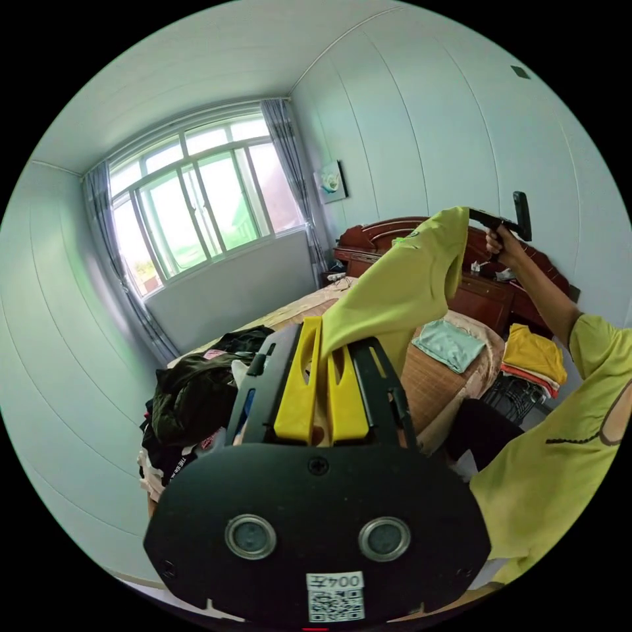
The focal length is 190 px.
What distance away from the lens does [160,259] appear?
93.50 inches

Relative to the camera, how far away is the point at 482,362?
1.125 metres

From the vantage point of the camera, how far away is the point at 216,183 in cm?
236.9

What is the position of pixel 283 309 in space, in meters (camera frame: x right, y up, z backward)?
(-0.535, 0.185, -2.666)

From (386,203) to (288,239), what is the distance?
1.978 meters

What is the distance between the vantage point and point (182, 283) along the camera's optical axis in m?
2.651

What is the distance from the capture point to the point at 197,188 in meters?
2.223

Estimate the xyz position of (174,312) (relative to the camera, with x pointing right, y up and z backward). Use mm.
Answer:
(-2633, 168, -2733)

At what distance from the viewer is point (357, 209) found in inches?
98.43

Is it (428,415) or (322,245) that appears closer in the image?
(428,415)

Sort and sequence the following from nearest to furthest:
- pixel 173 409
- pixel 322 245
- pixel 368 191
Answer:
pixel 173 409 → pixel 368 191 → pixel 322 245

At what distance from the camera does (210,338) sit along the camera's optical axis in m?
3.195

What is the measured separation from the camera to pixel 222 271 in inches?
116.60

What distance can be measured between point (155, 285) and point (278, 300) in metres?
2.407

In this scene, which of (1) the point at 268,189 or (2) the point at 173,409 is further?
(1) the point at 268,189

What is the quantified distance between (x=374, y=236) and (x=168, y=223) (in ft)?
11.020

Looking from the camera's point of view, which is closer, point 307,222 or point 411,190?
point 411,190

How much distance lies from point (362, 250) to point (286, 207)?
1.763 m

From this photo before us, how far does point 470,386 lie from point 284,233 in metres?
3.585

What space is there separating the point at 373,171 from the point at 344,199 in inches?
32.95

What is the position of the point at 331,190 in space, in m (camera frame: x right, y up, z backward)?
(0.197, 2.257, -2.727)

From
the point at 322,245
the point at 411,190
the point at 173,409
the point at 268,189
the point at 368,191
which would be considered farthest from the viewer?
the point at 322,245

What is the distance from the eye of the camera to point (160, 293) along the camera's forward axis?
8.155ft
